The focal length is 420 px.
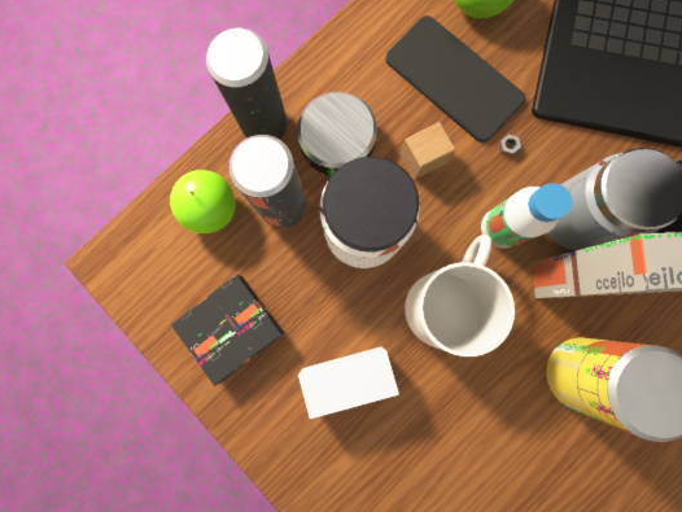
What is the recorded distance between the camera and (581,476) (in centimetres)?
43.4

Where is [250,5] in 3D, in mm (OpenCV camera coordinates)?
(-278, -761, 1285)

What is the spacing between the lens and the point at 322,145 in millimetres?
444

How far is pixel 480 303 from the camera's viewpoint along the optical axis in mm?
451

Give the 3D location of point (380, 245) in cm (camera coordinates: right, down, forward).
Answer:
(3.1, -0.8, 34.7)

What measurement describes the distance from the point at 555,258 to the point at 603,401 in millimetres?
131

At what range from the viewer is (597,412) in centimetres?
36.9

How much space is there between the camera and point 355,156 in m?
0.44

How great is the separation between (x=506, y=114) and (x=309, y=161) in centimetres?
22.3

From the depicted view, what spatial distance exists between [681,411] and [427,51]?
0.42 metres

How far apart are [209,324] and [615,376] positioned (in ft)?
1.19

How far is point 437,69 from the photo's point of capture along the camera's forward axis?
483mm

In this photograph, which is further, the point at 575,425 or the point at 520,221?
the point at 575,425

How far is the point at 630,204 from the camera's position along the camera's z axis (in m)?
0.36

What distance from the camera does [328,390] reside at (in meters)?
0.40

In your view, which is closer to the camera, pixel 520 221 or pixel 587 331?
pixel 520 221
